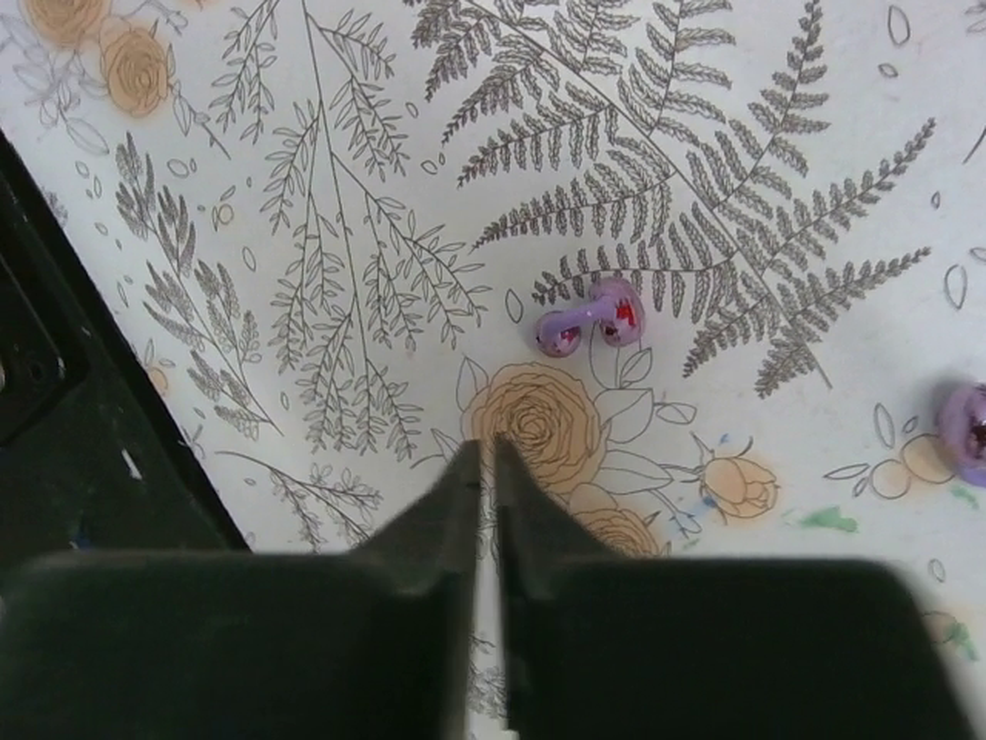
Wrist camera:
From the fingertips, the distance to the earbud at 613,307 comes to 5.2 cm.
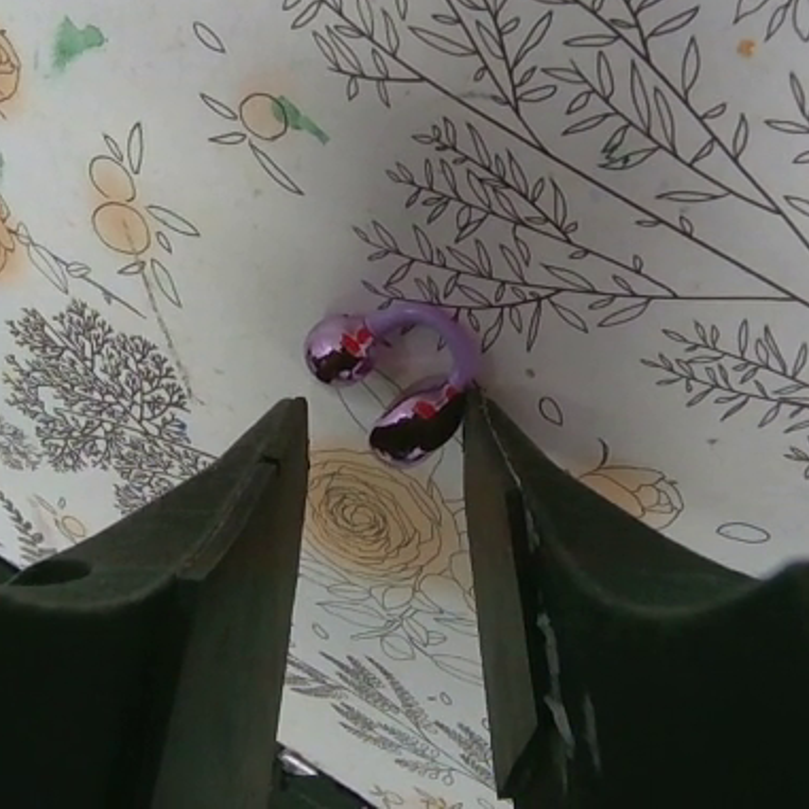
From the fingertips, the distance to the earbud comes to 0.7 cm.
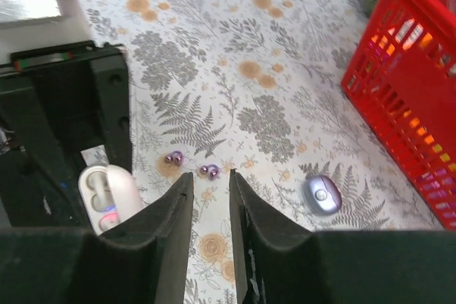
From the fingertips, the distance to the red basket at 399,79 comes to 38.3 cm.
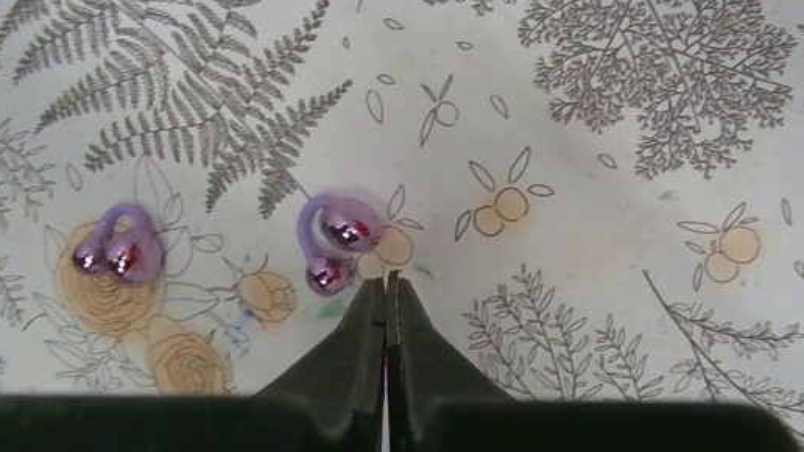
From the fingertips, the distance to the seated earbud at 131,254 comes to 8.8 cm.
